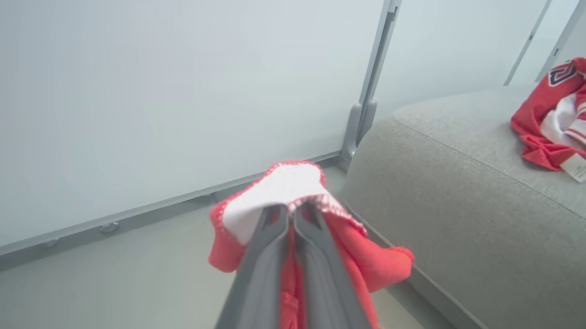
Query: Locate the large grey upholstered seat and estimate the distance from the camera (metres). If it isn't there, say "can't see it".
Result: <457, 224>, 0.38 metres
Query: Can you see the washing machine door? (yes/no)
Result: No.
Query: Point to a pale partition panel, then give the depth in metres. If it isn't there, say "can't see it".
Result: <168, 86>, 0.48 metres
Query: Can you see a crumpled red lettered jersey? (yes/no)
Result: Yes.
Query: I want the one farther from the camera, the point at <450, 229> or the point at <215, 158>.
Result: My answer is the point at <215, 158>.
